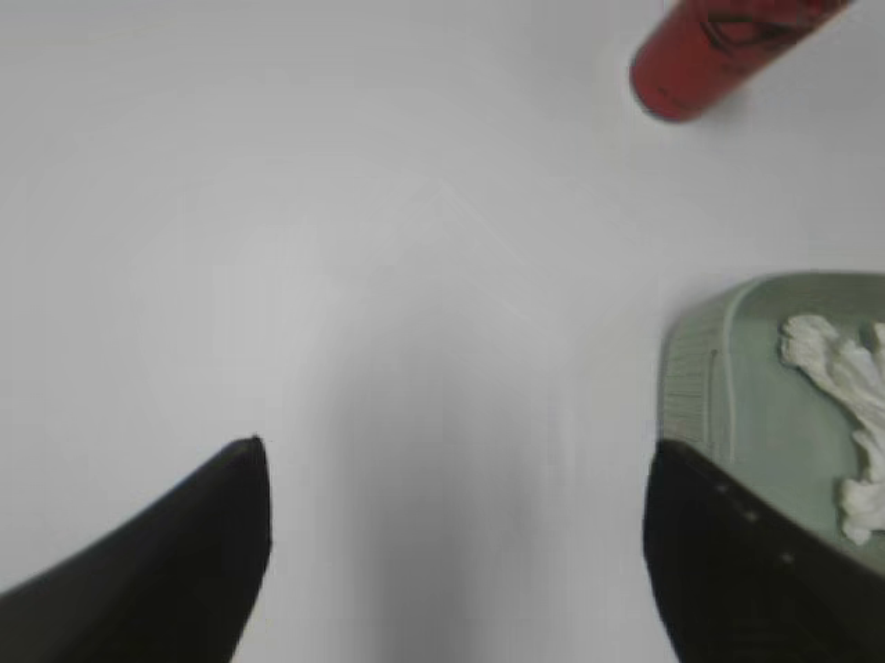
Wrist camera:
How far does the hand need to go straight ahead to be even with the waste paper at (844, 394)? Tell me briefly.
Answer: The waste paper at (844, 394): 28.3 cm.
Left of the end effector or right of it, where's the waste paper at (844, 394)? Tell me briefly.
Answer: right
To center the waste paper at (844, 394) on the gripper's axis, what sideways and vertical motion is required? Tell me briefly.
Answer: Go 24.8 cm right and 13.2 cm down.
